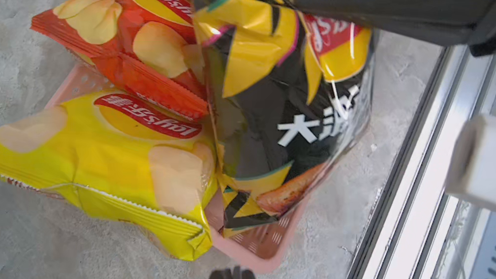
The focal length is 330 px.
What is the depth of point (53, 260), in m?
0.355
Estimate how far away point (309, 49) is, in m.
0.163
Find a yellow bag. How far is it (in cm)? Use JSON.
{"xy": [106, 152], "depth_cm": 20.0}
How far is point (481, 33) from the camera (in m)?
0.149
